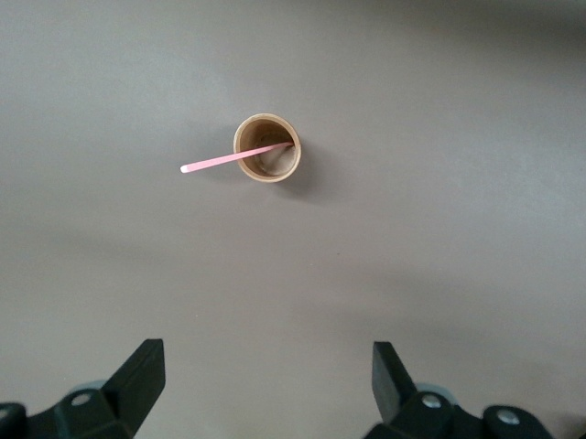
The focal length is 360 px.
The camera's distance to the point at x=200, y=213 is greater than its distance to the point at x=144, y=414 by 437mm.
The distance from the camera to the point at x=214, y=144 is 548mm.
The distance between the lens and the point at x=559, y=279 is 561mm.
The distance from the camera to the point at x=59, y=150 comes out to 557mm.
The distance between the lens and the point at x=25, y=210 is 574mm.
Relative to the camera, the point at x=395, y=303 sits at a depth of 576mm.
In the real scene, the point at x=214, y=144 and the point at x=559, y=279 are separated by 587mm, point to point.
